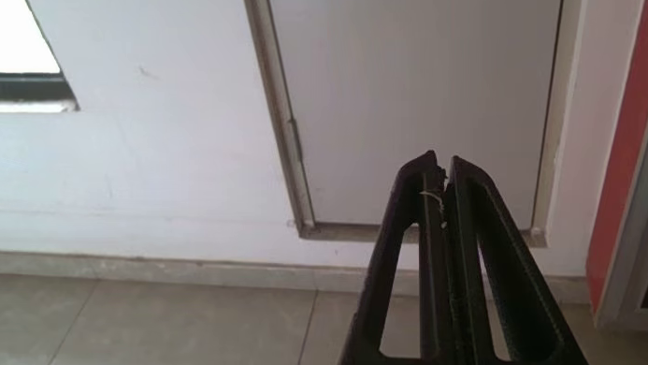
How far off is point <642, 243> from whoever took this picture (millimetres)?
approximately 1001 mm
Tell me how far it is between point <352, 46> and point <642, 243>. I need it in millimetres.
approximately 623 mm
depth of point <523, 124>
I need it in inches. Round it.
approximately 45 in
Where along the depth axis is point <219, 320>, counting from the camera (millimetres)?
approximately 1537 mm
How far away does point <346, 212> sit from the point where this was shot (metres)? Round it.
approximately 1.41 m
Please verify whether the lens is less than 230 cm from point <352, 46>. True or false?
true
